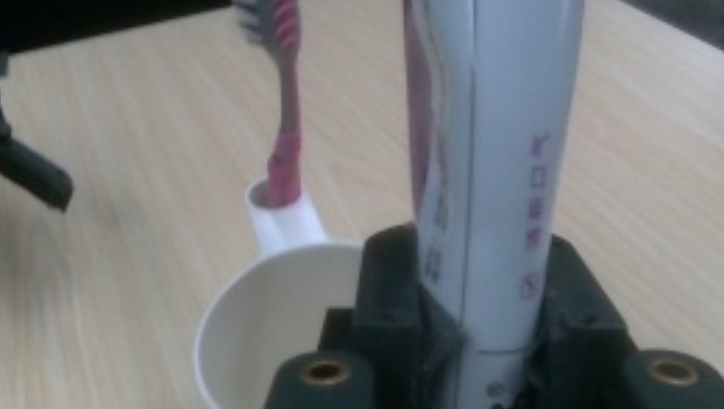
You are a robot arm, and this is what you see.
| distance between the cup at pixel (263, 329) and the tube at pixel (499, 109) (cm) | 17.0 |
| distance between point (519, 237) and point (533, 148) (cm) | 1.1 |
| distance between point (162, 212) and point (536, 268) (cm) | 33.1 |
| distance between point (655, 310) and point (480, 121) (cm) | 27.4 |
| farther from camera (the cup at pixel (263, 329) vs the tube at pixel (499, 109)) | cup |
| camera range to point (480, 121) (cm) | 7.0 |
